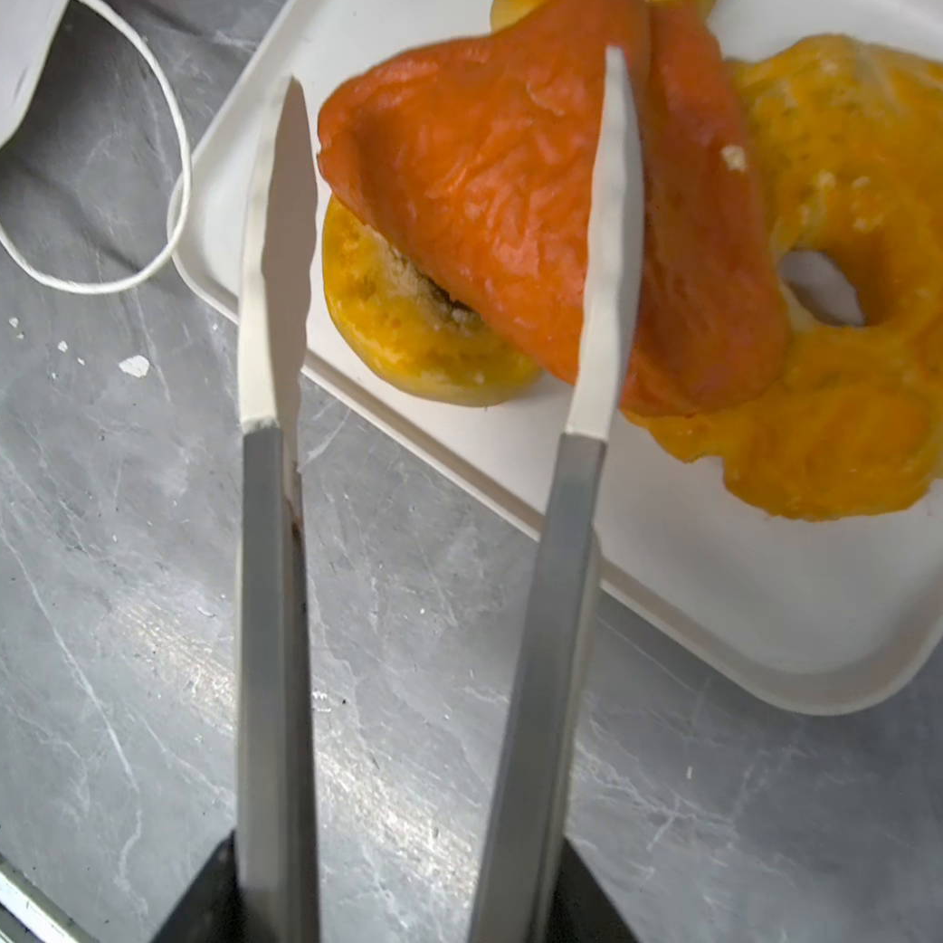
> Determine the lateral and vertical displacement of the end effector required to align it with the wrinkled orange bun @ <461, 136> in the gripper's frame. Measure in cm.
The gripper should go 2.0 cm right and 9.9 cm up.
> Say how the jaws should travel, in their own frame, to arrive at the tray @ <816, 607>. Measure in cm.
The TCP reaches the tray @ <816, 607> after a tool-frame translation of 14.3 cm right, 2.9 cm down and 10.6 cm forward.
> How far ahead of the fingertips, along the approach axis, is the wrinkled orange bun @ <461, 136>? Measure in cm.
Close to 11.5 cm.
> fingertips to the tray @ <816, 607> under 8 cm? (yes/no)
No
